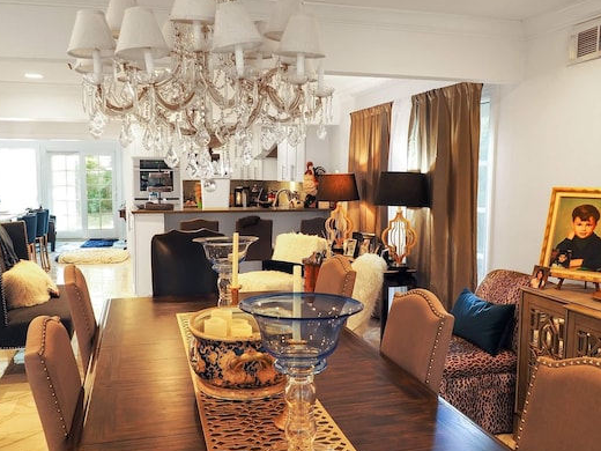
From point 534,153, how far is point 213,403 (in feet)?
9.90

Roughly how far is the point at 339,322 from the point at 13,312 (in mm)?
3629

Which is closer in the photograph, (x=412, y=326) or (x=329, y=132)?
(x=412, y=326)

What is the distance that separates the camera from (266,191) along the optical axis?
8816 mm

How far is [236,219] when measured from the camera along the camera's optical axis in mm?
7217

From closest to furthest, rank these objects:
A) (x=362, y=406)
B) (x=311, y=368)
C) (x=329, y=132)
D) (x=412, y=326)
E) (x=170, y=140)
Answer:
1. (x=311, y=368)
2. (x=362, y=406)
3. (x=412, y=326)
4. (x=170, y=140)
5. (x=329, y=132)

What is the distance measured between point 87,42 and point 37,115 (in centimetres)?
568

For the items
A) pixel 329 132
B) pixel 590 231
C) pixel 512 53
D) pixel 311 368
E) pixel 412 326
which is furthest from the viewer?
pixel 329 132

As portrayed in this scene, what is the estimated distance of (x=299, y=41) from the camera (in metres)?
2.07

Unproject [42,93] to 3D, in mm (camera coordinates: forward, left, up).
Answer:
(7066, 3102, 1589)

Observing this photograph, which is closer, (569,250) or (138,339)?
(138,339)

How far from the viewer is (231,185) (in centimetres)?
897

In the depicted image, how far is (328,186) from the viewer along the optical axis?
6042 mm

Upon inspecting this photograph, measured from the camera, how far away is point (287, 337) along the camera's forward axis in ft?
4.40

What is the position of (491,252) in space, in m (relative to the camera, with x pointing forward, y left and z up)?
(4.35, -1.45, -0.21)

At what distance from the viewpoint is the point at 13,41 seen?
339 cm

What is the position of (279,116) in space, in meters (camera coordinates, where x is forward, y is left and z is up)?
(2.61, 0.10, 0.49)

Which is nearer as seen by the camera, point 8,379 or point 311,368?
point 311,368

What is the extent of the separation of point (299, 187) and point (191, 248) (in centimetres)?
462

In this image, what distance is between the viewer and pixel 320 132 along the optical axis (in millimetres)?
2510

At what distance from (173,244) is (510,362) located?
2.21m

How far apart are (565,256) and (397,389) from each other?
6.35 ft

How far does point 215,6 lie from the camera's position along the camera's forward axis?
2145mm
